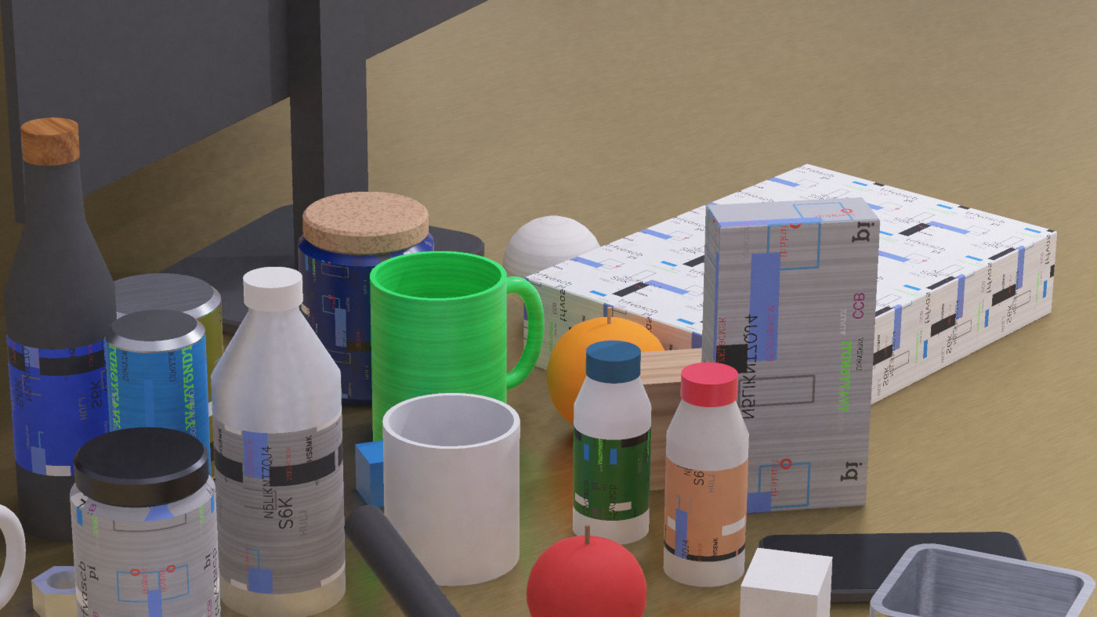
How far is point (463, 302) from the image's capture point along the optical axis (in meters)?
1.642

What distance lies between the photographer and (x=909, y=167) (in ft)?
7.168

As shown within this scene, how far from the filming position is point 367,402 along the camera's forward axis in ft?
5.771

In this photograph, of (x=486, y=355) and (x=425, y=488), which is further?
(x=486, y=355)

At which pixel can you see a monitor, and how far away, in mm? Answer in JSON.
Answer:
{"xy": [204, 85], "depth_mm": 1794}

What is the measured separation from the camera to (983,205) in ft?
6.907

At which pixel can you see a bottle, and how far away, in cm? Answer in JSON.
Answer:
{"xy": [278, 458], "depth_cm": 146.8}

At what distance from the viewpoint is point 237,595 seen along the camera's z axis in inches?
59.27

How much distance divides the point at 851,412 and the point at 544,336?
26.4 centimetres

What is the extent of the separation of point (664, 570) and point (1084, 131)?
0.846m

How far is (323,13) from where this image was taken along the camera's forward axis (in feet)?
6.077

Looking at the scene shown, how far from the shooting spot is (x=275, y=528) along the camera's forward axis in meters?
1.482

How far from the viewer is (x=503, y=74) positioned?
240.0 centimetres

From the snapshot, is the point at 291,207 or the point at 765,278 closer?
the point at 765,278

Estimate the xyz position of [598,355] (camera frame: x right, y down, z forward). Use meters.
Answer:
(0.027, 0.026, 1.558)

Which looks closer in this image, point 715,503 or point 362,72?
point 715,503

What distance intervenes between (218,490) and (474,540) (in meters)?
0.140

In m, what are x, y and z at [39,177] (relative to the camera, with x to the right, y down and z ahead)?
(-0.270, -0.070, 1.523)

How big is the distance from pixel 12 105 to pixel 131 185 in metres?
0.504
